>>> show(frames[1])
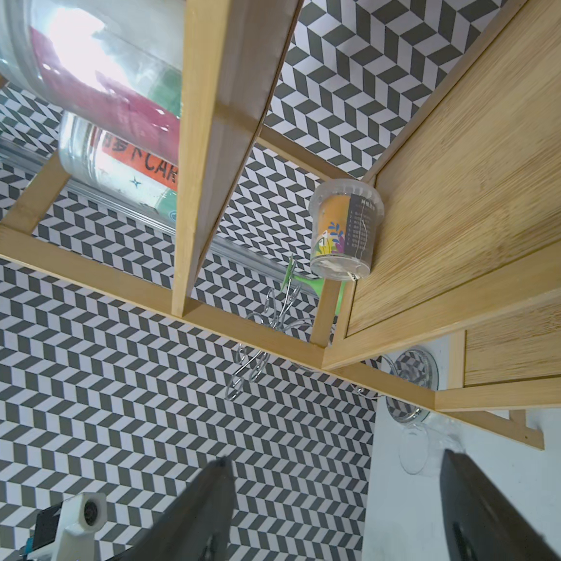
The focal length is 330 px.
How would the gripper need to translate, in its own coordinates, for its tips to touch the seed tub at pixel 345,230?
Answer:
2.9 cm to the right, 0.2 cm up and 19.1 cm forward to reach the seed tub at pixel 345,230.
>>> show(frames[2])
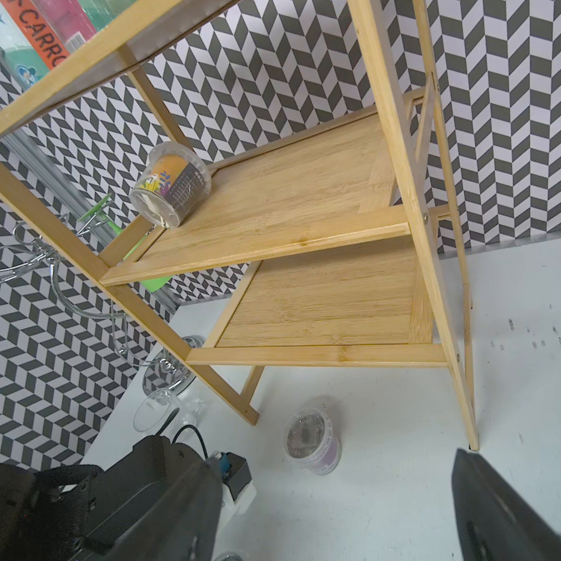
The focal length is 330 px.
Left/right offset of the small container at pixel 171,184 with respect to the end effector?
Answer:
Estimate: 15.0 cm to the left.
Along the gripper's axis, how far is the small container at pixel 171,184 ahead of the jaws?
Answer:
About 29.4 cm along the axis.
